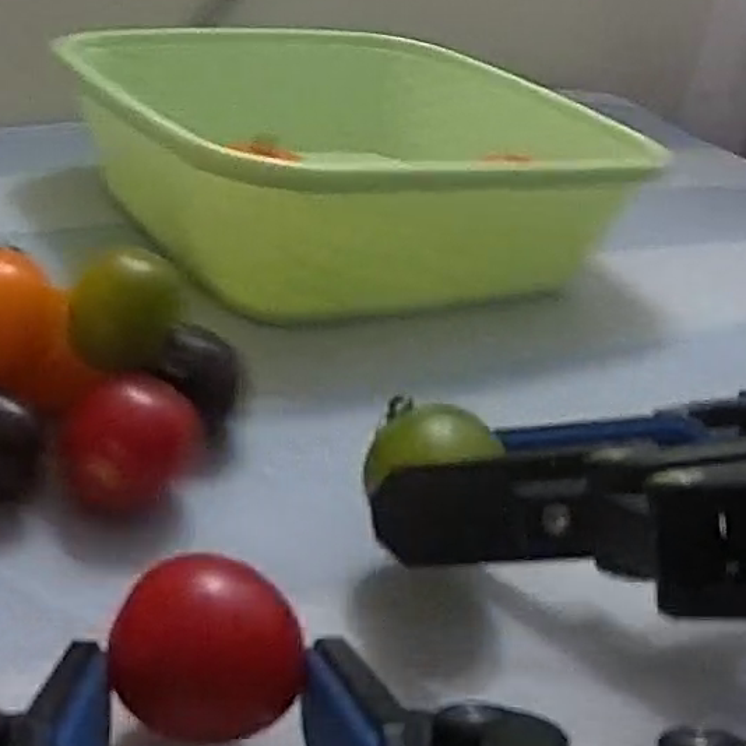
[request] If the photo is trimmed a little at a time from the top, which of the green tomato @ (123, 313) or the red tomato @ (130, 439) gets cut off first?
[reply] the green tomato
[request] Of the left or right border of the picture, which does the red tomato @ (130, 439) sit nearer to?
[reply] left
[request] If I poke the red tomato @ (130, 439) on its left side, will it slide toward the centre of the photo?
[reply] yes
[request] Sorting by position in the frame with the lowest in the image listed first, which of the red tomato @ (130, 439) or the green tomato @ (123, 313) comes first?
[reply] the red tomato
